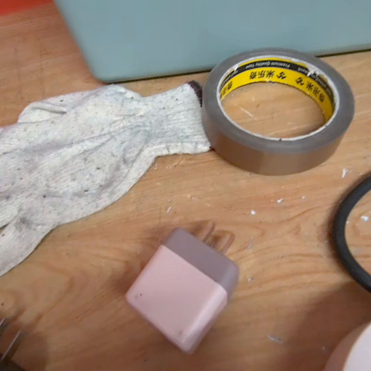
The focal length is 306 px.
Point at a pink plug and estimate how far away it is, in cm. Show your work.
Location: (181, 290)
Opposite edges: (154, 254), (225, 305)
Size in pixels = sqrt((225 - 154)^2 + (305 - 254)^2) = 87 px
Real size: about 4.2 cm
Depth = focal length * real size / size in pixels = 306 * 4.2 / 87 = 14.8 cm
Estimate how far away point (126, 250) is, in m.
0.188
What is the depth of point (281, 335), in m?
0.154
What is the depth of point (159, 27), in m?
0.209
